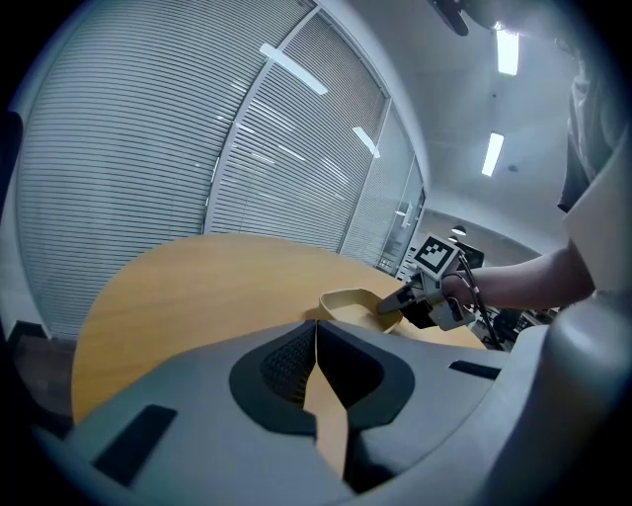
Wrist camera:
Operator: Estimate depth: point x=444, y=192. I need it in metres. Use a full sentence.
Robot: Along the camera's viewing axis, point x=444, y=192 is 3.251 metres out.
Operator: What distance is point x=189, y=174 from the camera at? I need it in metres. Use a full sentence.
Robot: Point x=189, y=174 appears at a camera distance of 0.494 metres.
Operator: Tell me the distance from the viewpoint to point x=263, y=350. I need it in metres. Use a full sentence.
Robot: In this image, the depth of point x=263, y=350 is roughly 0.067 metres.
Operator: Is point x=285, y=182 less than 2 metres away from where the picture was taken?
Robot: Yes
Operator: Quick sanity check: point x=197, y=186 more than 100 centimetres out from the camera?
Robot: No
